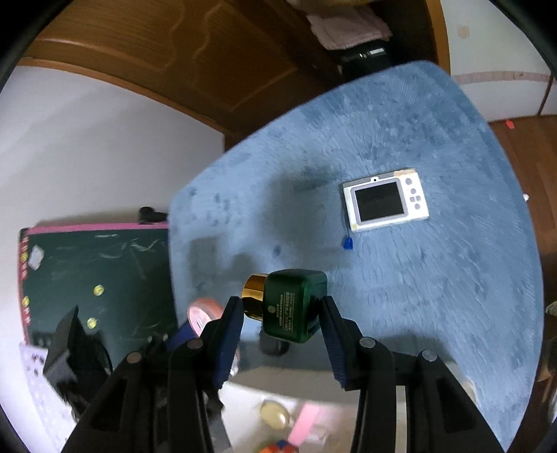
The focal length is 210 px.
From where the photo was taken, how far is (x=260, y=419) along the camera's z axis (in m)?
0.274

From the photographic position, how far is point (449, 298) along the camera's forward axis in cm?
17.5

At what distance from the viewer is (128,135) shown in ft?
2.466

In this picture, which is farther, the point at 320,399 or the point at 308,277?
the point at 320,399

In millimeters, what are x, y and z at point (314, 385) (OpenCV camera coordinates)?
(35, 150, 196)

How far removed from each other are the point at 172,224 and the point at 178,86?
0.970 m

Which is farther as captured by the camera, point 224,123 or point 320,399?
point 224,123

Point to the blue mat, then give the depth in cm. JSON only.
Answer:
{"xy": [435, 296], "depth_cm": 18.5}

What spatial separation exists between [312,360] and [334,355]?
21.1 cm

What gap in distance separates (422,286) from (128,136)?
3.977ft

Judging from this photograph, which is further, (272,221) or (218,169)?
(218,169)

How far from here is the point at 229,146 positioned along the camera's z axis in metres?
1.352

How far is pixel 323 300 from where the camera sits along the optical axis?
0.110 m

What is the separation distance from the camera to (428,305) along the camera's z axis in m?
0.188

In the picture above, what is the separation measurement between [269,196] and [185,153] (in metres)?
1.011

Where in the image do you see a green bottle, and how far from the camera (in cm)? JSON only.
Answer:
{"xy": [294, 305], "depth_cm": 10.9}

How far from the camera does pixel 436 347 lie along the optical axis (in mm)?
175

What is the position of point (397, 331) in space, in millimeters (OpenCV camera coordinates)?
(131, 96, 206)

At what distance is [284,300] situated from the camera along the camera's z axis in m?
0.111
